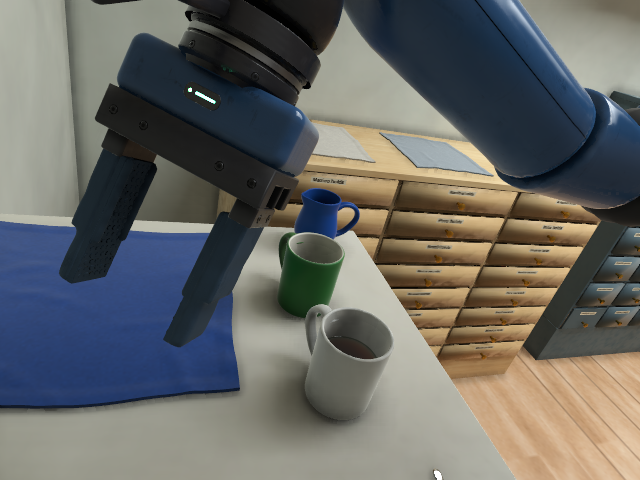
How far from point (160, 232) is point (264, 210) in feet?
1.73

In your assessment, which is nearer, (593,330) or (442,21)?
(442,21)

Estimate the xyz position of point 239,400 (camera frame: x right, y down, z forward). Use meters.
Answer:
(-0.086, 0.171, 0.448)

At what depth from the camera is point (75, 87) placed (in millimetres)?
1208

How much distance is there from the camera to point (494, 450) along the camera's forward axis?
0.47 m

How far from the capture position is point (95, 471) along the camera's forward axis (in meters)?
0.36

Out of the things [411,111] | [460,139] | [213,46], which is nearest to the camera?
[213,46]

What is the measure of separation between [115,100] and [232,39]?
0.07m

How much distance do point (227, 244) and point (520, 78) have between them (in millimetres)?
191

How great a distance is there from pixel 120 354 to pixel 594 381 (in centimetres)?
226.6

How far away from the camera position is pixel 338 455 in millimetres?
419

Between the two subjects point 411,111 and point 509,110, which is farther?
point 411,111

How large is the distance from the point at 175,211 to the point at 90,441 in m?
1.20

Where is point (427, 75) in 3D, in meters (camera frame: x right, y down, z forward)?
(0.062, -0.095, 0.243)

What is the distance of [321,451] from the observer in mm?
419

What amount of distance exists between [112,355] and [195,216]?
3.673 feet

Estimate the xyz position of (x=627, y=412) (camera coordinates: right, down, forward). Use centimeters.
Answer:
(138.4, 77.6, 188.9)

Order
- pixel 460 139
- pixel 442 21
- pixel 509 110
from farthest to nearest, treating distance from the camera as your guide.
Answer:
pixel 460 139 > pixel 509 110 > pixel 442 21

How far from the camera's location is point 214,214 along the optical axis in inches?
60.99

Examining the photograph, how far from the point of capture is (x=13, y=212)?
78.3 centimetres

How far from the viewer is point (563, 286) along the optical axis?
1.93 meters

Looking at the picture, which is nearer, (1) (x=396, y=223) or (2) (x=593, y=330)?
(1) (x=396, y=223)

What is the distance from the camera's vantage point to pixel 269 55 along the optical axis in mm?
191
